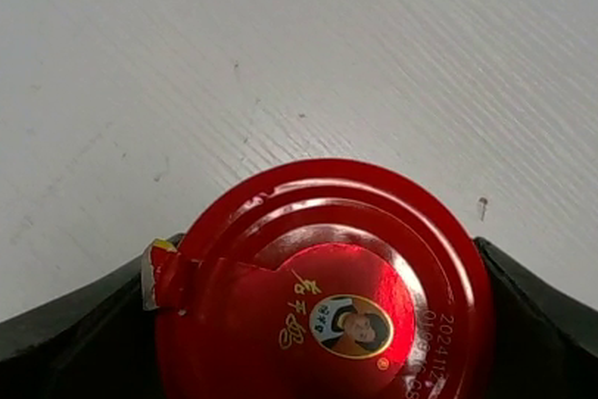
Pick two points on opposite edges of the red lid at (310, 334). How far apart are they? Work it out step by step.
Physical size ≈ 6.2 cm
Endpoints: (157, 351), (491, 315)
Size in pixels = sqrt((491 - 157)^2 + (351 - 315)^2) = 336 px
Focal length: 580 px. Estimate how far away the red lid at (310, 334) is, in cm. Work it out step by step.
Depth = focal length * physical size / size in pixels = 580 * 6.2 / 336 = 10.7 cm
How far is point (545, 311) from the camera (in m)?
0.094
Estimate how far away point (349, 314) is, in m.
0.106
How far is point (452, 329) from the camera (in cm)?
10.8
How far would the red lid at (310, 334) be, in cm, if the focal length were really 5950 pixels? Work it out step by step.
Depth = focal length * physical size / size in pixels = 5950 * 6.2 / 336 = 109.8 cm
